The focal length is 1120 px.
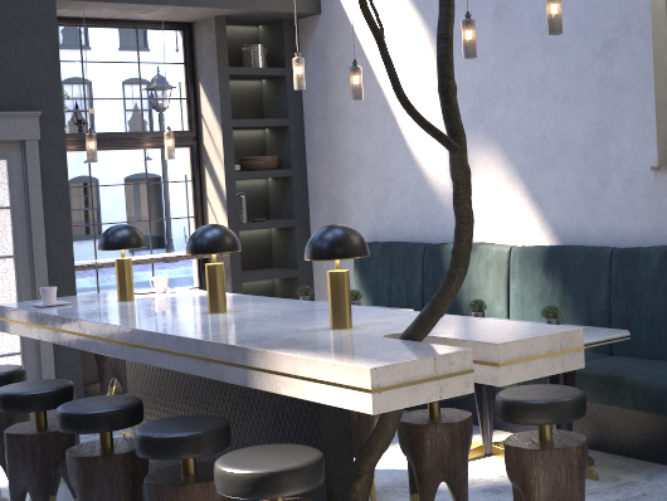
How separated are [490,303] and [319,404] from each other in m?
3.19

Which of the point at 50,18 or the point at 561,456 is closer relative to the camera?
the point at 561,456

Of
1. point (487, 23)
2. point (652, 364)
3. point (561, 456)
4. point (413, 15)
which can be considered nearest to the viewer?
point (561, 456)

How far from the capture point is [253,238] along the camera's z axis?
382 inches

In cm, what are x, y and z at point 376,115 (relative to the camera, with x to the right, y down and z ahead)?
(34, -105, 867)

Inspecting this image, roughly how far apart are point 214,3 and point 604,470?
469cm

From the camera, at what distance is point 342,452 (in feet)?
15.1

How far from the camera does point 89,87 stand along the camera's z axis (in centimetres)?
884

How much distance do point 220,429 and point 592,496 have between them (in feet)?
7.12

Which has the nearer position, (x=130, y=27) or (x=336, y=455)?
(x=336, y=455)

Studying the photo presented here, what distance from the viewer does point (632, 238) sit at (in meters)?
6.71

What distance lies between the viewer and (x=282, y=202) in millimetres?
9614

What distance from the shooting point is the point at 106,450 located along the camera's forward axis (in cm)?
489

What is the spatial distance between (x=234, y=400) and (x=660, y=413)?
2276 millimetres

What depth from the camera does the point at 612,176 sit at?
6.79 metres

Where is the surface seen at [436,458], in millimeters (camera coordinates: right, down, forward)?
(458, 926, 4968)

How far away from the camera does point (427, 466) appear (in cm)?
497

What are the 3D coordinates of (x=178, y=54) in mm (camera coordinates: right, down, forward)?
(-1279, -1617, 9265)

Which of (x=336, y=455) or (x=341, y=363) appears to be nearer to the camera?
(x=341, y=363)

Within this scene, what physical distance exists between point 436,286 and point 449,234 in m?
0.41

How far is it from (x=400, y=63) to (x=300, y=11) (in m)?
1.15

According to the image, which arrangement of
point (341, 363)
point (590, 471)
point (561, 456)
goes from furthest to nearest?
1. point (590, 471)
2. point (561, 456)
3. point (341, 363)

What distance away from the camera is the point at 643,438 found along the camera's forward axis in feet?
19.9
